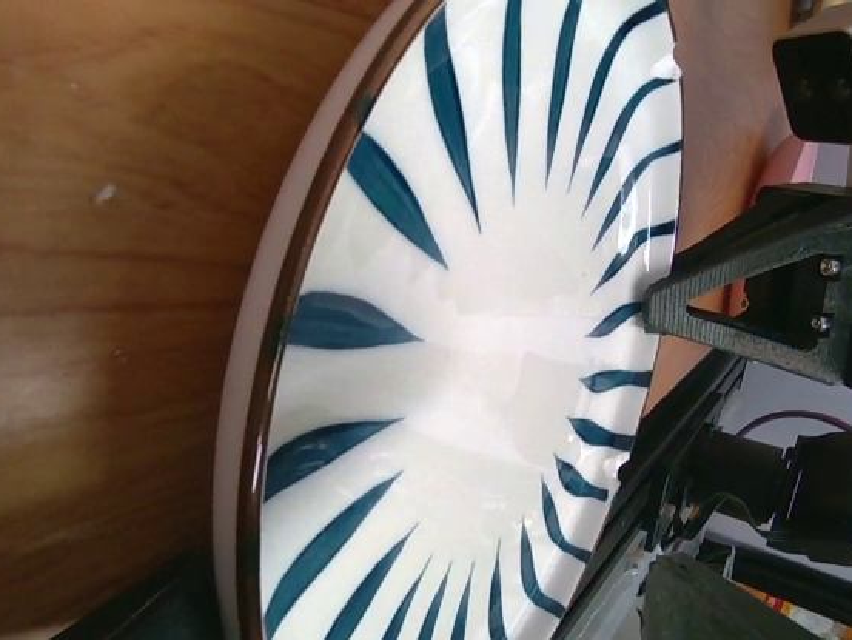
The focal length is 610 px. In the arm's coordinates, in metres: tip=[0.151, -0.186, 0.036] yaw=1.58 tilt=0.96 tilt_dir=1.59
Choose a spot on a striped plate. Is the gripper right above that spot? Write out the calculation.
Striped plate: at (470, 232)
Going straight down, the gripper lands at: (304, 526)
Gap right in the picture ≈ 0.057 m
Gap up in the picture ≈ 0.044 m
Picture right, in the arm's axes = (cos(yaw), sin(yaw)) = (cos(1.58), sin(1.58)) = (-0.009, 1.000)
Picture up, in the arm's axes = (-sin(yaw), cos(yaw)) = (-1.000, -0.009)
Move = gap right × picture right + gap up × picture up = 0.057 × (-0.009, 1.000) + 0.044 × (-1.000, -0.009) = (-0.045, 0.057) m
New position = tip + move = (0.151, -0.186) + (-0.045, 0.057) = (0.106, -0.129) m
Length of the move = √((-0.045)² + 0.057²) = 0.073 m
Lined up (within 0.02 m)? 0.073 ≥ 0.02, so no
